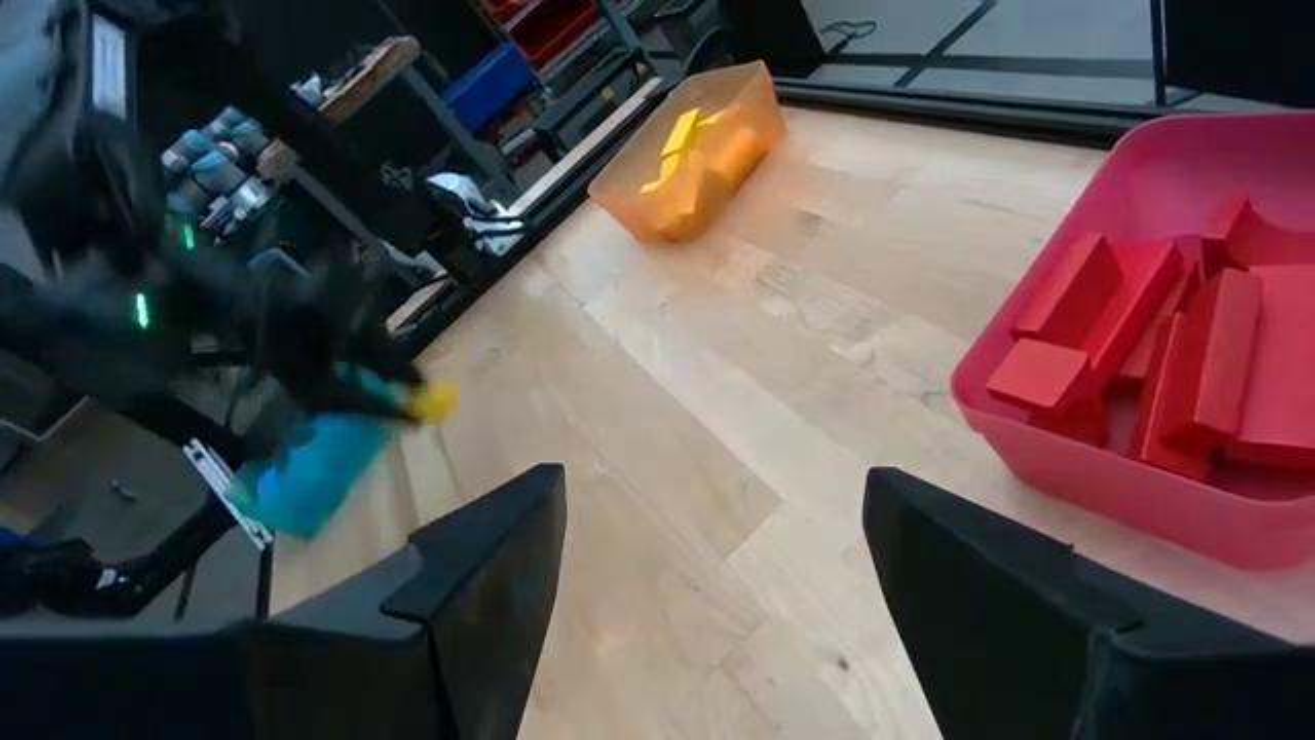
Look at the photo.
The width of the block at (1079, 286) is 0.032 meters.
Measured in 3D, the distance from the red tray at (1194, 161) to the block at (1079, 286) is 0.092 meters.
